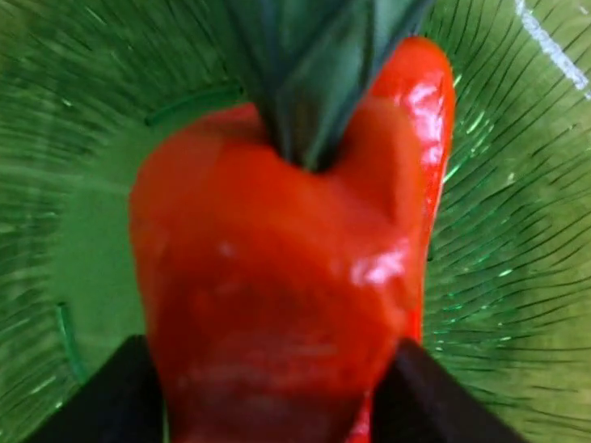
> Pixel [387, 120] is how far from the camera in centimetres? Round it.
11 cm
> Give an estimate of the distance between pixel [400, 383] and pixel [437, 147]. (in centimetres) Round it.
5 cm
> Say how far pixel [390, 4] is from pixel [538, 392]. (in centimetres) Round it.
16 cm
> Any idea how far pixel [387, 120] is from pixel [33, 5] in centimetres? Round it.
10 cm
